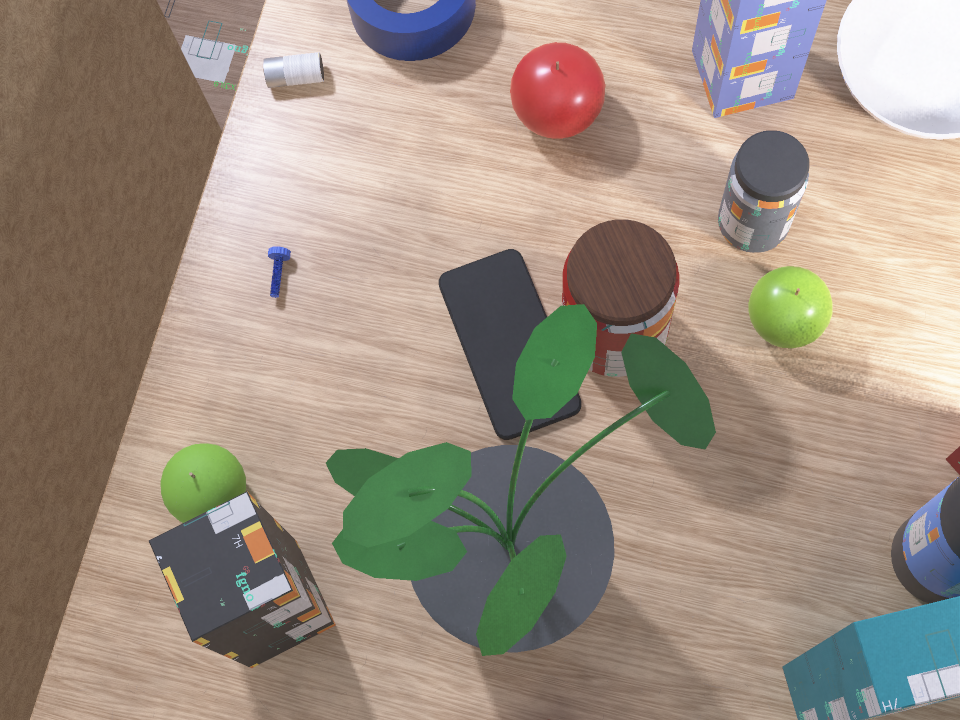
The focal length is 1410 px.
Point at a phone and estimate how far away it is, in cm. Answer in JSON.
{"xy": [497, 332], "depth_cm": 117.2}
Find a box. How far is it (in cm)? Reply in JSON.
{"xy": [241, 582], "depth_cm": 93.6}
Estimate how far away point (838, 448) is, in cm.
113.5
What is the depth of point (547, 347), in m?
0.795
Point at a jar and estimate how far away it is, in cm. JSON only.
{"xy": [622, 286], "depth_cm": 104.1}
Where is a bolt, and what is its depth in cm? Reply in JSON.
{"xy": [277, 267], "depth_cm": 119.4}
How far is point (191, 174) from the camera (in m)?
1.851
